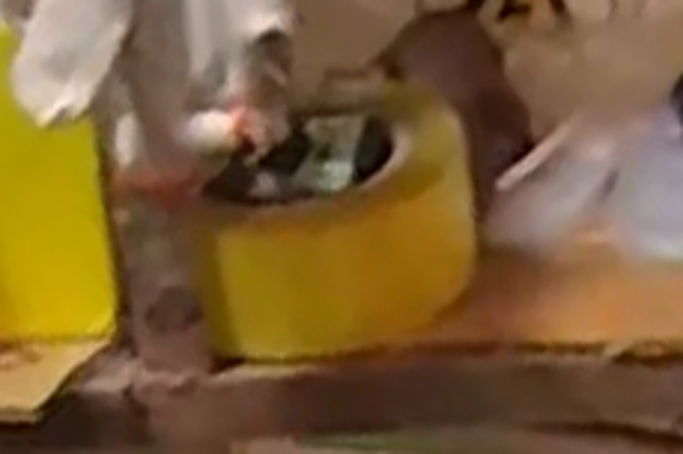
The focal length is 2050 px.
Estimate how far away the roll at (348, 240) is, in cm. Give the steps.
Opposite edges: (197, 224), (477, 224)
Physical size ≈ 10.4 cm
Size in the image = 477 − 197 = 280 px
Distance = focal length × physical size ÷ size in the image = 2050 × 10.4 ÷ 280 = 76.1 cm
